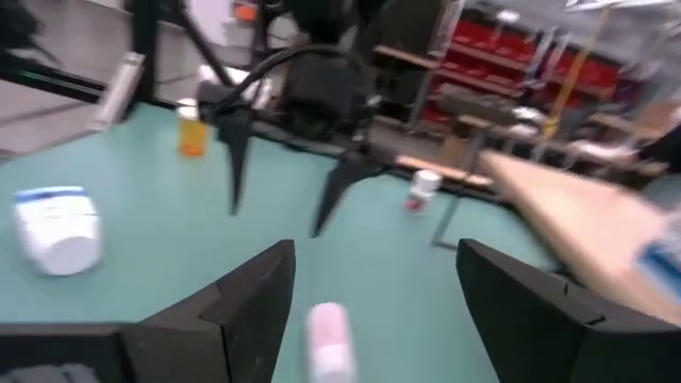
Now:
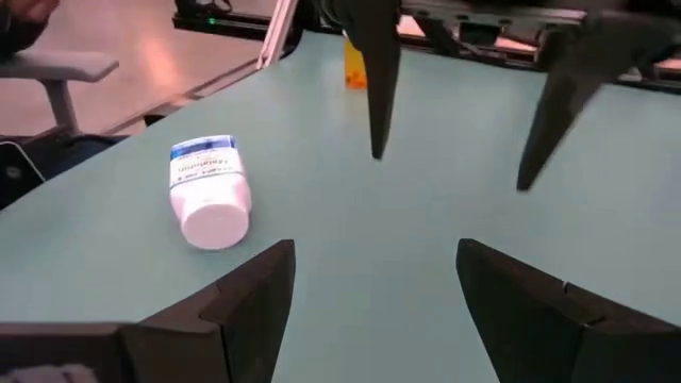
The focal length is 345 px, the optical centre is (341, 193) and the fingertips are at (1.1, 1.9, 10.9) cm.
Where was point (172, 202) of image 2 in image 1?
[21, 235]
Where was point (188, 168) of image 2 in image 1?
[41, 210]
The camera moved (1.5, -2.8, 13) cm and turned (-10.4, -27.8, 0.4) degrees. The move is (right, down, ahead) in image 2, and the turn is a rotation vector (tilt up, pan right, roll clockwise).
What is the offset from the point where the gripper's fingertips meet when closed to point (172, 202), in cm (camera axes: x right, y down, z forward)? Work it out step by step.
Match in image 1: (21, 235)
Lens distortion: small
Without the rotation = (21, 235) rotated by (10.4, 27.8, -0.4) degrees = (249, 170)
Parallax in x = 249 − 172 = 77 px
Pixels from centre = 249 − 341 = -92 px
Depth = (focal length × move right − pixels from centre × move ahead) / parallax = (345 × 1.5 − (-92) × 13) / 77 = (517.5 − (-1196)) / 77 = 1713.5 / 77 = 22.3 cm
Right of the camera = (x − centre x) × depth / focal length = (172 − 341) × 22.3 / 345 = -10.9 cm
Down from the camera = (y − centre y) × depth / focal length = (202 − 193) × 22.3 / 345 = 0.6 cm
Offset = (right, down, depth) − fingertips = (-10.9, 0.6, 22.3) − (1.1, 1.9, 10.9) = (-12.0, -1.3, 11.4) cm
Would closing now pinch that exact spot? no
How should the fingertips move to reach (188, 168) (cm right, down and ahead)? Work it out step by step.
Match in image 1: (41, 210)
Lens distortion: small
Without the rotation = (41, 210) rotated by (10.4, 27.8, -0.4) degrees = (259, 150)
Parallax in x = 259 − 188 = 71 px
Pixels from centre = 259 − 341 = -82 px
Depth = (focal length × move right − pixels from centre × move ahead) / parallax = (345 × 1.5 − (-82) × 13) / 71 = (517.5 − (-1066)) / 71 = 1583.5 / 71 = 22.3 cm
Right of the camera = (x − centre x) × depth / focal length = (188 − 341) × 22.3 / 345 = -9.9 cm
Down from the camera = (y − centre y) × depth / focal length = (168 − 193) × 22.3 / 345 = -1.6 cm
Offset = (right, down, depth) − fingertips = (-9.9, -1.6, 22.3) − (1.1, 1.9, 10.9) = (-11.0, -3.5, 11.4) cm
Would closing now pinch that exact spot? no
